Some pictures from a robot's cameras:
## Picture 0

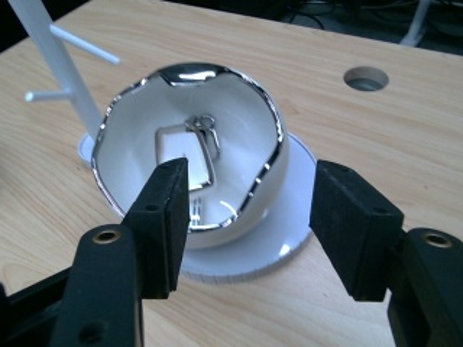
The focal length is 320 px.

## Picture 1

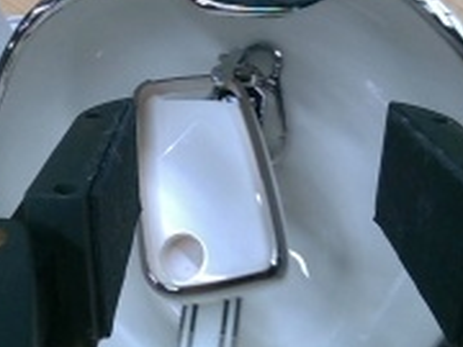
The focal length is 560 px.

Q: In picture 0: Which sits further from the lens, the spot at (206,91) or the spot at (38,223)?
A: Comparing the spot at (38,223) with the spot at (206,91), the object at greater depth is the spot at (38,223).
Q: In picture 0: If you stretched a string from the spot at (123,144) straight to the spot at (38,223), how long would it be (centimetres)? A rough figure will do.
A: Measured in 3D, the distance from the spot at (123,144) to the spot at (38,223) is 13 centimetres.
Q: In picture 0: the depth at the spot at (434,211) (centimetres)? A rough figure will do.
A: The camera is separated from the spot at (434,211) by 26 centimetres.
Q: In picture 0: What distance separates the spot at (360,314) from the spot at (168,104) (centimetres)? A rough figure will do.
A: Between the spot at (360,314) and the spot at (168,104), the distance is 21 centimetres.
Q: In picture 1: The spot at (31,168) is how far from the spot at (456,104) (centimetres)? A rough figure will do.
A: distance from the spot at (456,104) to the spot at (31,168) is roughly 11 centimetres
